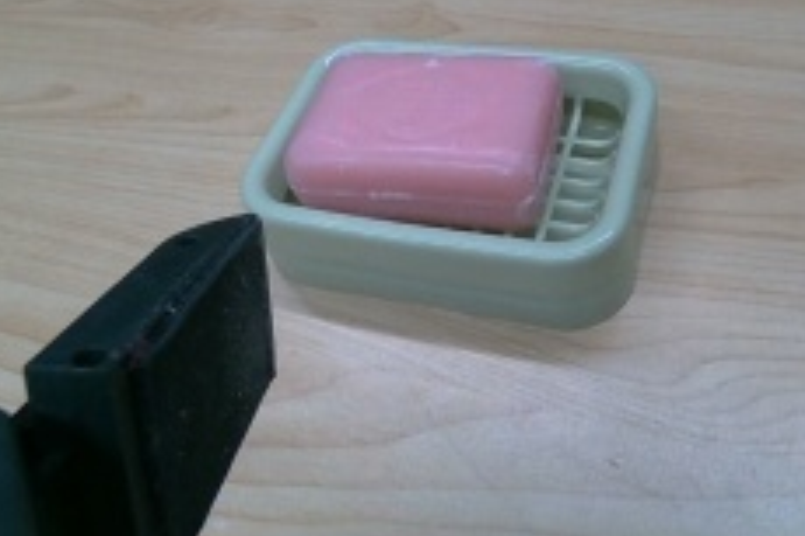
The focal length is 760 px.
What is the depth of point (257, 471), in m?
0.212
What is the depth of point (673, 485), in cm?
19.3
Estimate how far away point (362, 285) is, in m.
0.238
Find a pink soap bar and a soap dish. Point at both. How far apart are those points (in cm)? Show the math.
Pink soap bar: at (425, 134), depth ≈ 22.1 cm
Soap dish: at (544, 275), depth ≈ 20.7 cm
Difference across the image ≈ 5.2 cm
Depth difference = 22.1 - 20.7 = 1.4 cm
Straight-line distance = sqrt(difference across the image^2 + depth difference^2) = sqrt(5.2^2 + 1.4^2) = 5.4 cm
